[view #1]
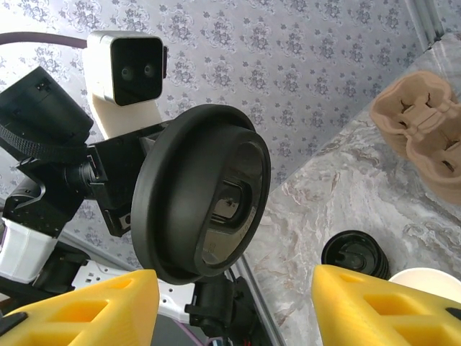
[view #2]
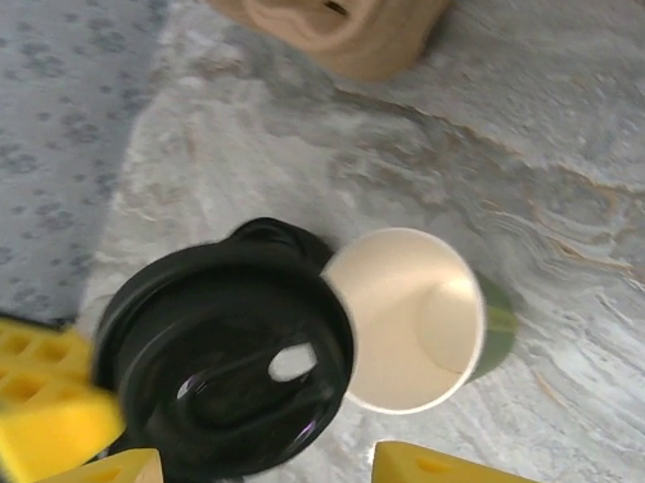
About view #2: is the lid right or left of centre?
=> Left.
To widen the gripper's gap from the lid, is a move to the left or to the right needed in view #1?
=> Left.
